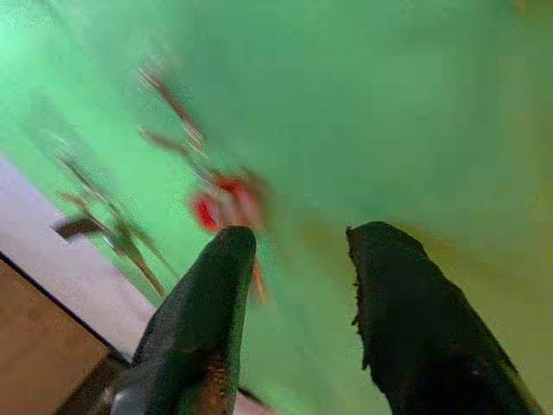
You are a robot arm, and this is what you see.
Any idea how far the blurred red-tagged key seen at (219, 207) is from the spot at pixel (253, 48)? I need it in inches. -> My estimate is 2.7 inches.
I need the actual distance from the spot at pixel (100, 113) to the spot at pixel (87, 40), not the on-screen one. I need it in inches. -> About 1.3 inches apart.
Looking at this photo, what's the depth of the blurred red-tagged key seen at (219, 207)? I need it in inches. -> It's roughly 5.4 inches from the lens.
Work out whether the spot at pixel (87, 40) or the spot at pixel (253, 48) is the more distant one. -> The farther one is the spot at pixel (87, 40).
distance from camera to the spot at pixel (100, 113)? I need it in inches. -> About 5.6 inches.
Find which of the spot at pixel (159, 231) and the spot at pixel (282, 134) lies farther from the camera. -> The spot at pixel (159, 231) sits farther back.
